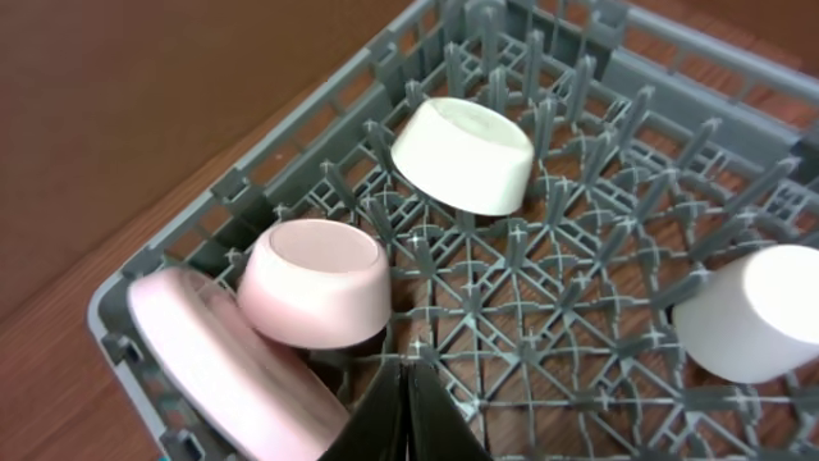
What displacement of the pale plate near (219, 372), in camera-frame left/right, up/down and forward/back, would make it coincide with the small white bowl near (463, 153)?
128 mm right, 121 mm up, 107 mm forward

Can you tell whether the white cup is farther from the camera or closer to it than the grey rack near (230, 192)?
closer

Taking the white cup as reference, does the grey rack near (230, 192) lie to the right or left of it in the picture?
left

